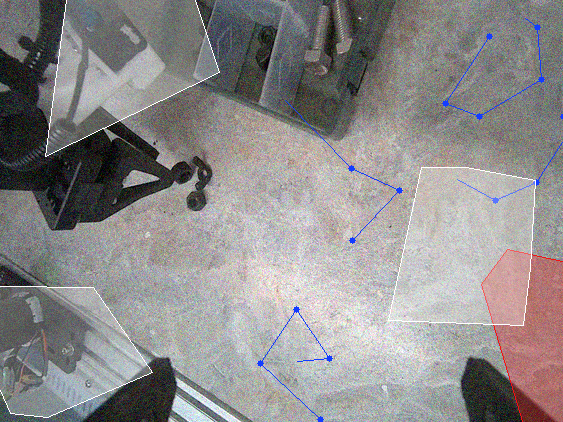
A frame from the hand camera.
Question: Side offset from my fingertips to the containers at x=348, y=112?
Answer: Right 2.9cm

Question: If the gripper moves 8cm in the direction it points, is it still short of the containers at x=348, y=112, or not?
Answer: Yes

